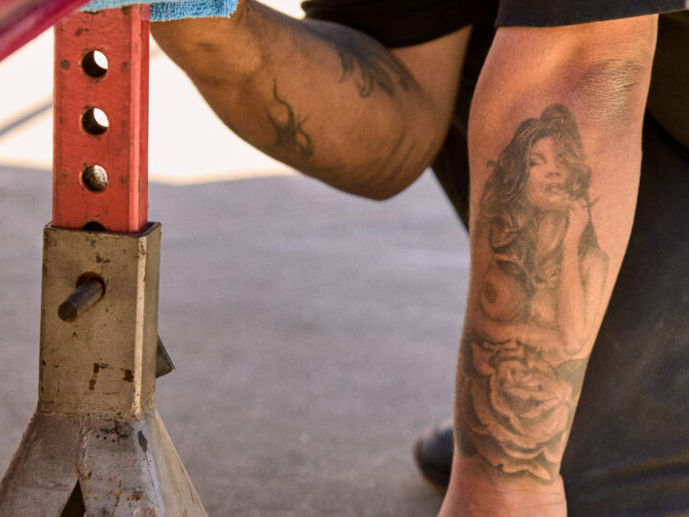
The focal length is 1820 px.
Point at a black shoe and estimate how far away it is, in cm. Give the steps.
Position in the image: (436, 452)
Edge pixels: (435, 484), (437, 424)
Size in the image = √((437 − 435)² + (484 − 424)²) = 60 px
Real size ≈ 6.5 cm
Distance = focal length × real size ÷ size in the image = 1820 × 6.5 ÷ 60 = 197.2 cm
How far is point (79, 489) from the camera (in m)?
1.389
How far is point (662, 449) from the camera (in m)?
1.643
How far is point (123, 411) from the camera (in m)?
1.361
